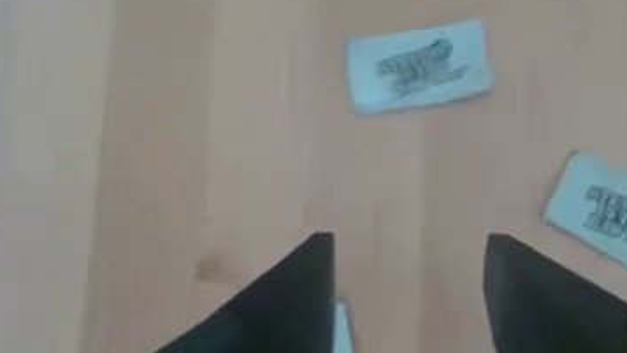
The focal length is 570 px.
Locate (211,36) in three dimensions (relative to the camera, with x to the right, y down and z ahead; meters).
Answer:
(-0.045, -0.062, 0.256)

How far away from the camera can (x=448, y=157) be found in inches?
9.35

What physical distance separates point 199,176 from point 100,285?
2.37 inches

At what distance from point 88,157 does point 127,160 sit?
0.056ft

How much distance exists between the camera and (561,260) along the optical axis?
0.226m

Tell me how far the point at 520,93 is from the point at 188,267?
0.520ft

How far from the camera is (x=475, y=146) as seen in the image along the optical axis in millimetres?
237

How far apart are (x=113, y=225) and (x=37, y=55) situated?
0.282 feet

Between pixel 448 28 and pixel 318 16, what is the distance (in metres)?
0.058

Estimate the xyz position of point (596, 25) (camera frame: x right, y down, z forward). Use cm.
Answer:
(12.5, -6.7, 24.0)

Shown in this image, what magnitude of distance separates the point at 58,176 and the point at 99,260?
0.041m

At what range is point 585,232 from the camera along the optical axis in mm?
226

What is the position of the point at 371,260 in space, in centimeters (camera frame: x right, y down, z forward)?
(2.4, 3.5, 23.3)

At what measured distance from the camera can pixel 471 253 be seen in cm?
23.0

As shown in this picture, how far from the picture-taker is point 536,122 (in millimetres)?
236

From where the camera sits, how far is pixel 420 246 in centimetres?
23.3

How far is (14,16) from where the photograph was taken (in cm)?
26.6

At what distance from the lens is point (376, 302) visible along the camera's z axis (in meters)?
0.230
